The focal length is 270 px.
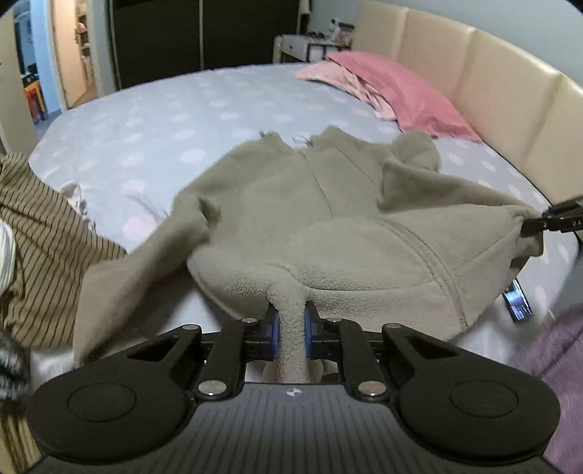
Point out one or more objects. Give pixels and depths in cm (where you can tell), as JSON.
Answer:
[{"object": "purple cloth", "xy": [558, 350]}, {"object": "pink pillow", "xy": [401, 91], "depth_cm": 86.2}, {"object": "bed sheet", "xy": [164, 120], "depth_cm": 78.6}, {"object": "grey-beige fleece jacket", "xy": [328, 204], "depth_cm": 48.4}, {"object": "striped brown garment", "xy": [47, 226]}, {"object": "cream headboard", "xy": [492, 73], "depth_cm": 76.7}]

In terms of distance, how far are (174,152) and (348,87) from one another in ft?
2.761

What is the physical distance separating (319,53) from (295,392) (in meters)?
1.982

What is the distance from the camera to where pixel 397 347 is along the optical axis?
0.262ft

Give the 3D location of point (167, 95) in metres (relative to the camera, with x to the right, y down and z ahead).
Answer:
(-0.551, -0.659, 0.973)

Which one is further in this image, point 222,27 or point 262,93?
point 222,27

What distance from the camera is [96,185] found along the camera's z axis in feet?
1.811

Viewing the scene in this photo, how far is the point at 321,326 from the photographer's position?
0.110m

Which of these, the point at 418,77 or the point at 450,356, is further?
the point at 418,77

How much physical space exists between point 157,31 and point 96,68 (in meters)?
0.562

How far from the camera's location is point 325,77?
111.2 cm

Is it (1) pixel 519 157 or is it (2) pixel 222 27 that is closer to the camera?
(1) pixel 519 157

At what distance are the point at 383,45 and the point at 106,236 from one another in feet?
5.548

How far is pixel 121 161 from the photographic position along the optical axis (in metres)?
0.623

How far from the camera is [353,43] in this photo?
1.457 metres

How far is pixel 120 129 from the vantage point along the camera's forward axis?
2.481ft

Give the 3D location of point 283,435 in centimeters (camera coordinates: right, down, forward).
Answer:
(-0.2, 3.9, 4.6)

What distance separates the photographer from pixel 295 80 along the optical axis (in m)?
1.152
